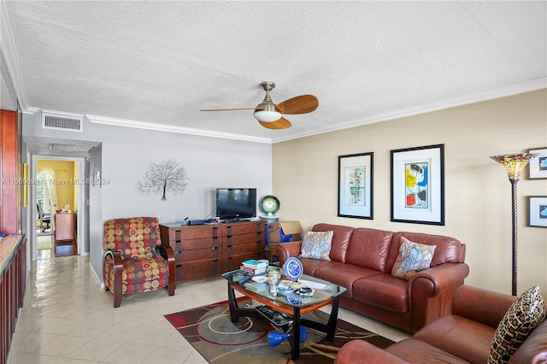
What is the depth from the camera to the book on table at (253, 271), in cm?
340.3
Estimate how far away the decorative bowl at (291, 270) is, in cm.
300.0
